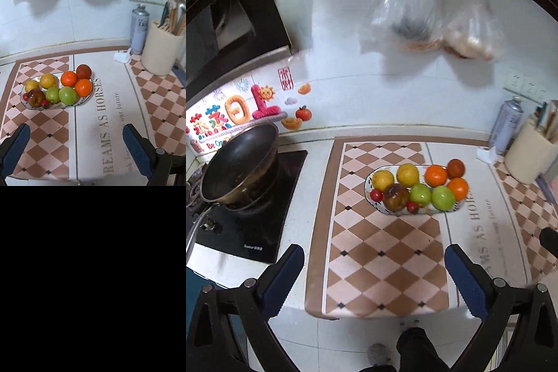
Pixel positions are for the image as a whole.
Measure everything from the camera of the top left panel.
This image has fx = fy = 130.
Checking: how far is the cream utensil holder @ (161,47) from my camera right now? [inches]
That's 15.7 in.

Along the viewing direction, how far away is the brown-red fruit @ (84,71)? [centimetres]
Its depth is about 42.5 cm.

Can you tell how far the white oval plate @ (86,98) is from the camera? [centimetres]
Approximately 41.4 cm.

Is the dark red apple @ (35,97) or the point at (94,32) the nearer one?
The dark red apple @ (35,97) is nearer the lens.

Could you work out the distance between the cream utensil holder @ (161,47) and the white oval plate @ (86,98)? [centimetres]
About 33.6 cm.

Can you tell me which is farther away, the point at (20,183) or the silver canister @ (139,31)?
The point at (20,183), it's more distant.

